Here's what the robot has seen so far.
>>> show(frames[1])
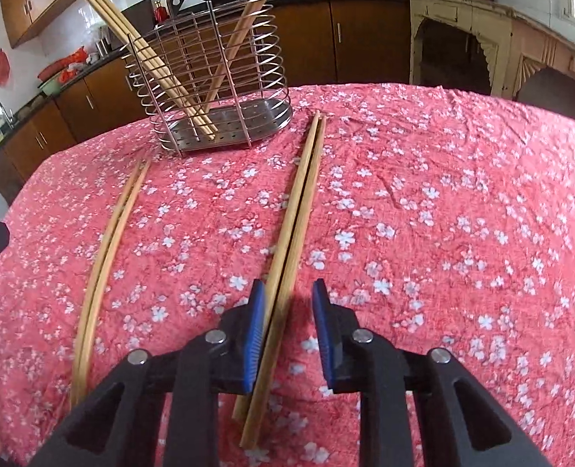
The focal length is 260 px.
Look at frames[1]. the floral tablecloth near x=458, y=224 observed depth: 13.8 cm.
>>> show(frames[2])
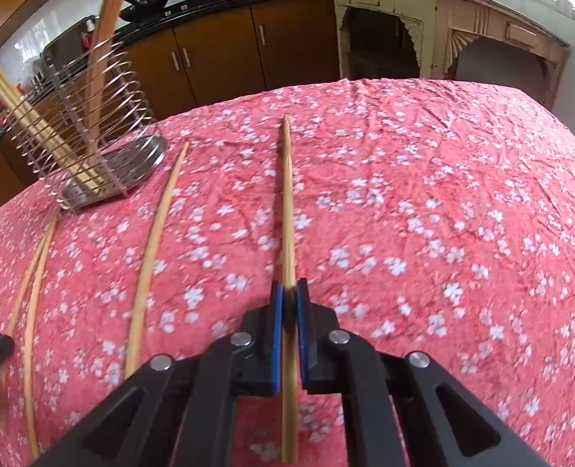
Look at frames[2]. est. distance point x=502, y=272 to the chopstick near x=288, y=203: 13.8 cm.
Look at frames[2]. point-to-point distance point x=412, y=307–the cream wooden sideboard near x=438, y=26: 62.0 cm.
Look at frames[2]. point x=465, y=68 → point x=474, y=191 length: 148.5 cm.
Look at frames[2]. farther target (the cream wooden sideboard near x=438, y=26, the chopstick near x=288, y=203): The cream wooden sideboard.
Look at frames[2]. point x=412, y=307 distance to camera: 11.1 cm.
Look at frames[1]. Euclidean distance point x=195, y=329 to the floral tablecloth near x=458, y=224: 16.6 cm.
